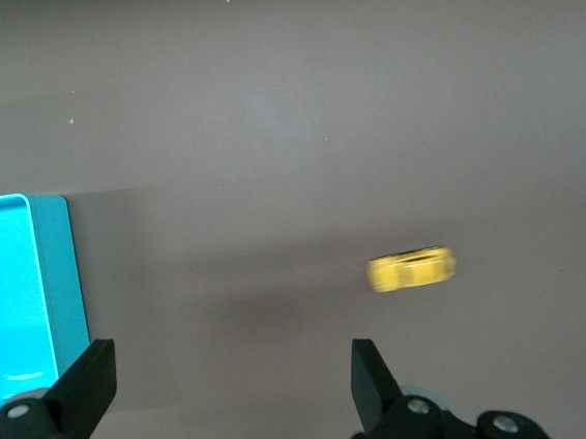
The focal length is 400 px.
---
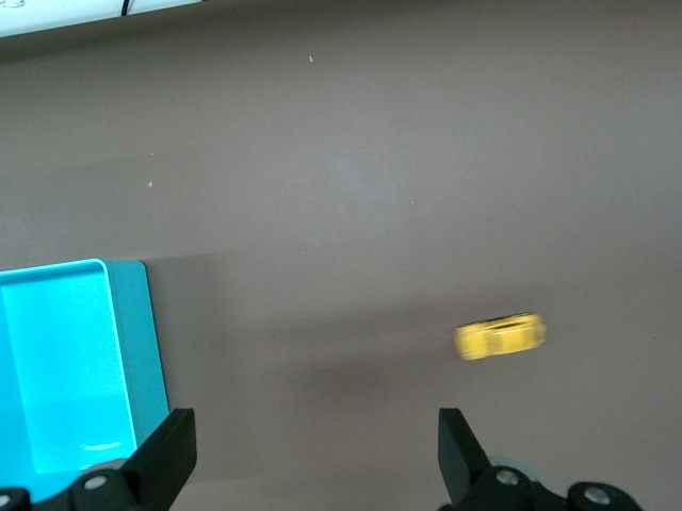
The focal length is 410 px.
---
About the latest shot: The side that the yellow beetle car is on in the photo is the right.
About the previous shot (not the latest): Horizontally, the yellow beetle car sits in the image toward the right.
